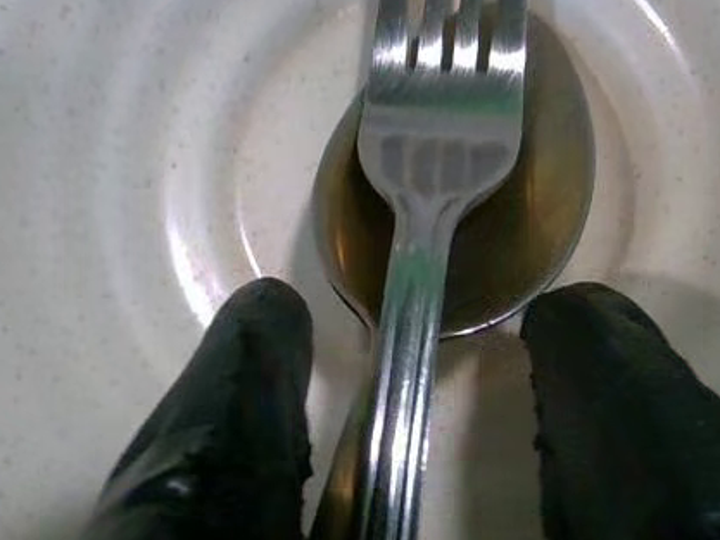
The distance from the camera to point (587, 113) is 13 centimetres.
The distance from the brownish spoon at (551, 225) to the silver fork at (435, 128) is 3 centimetres.
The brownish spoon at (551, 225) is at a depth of 12 centimetres.
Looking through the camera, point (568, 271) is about 13 centimetres away.
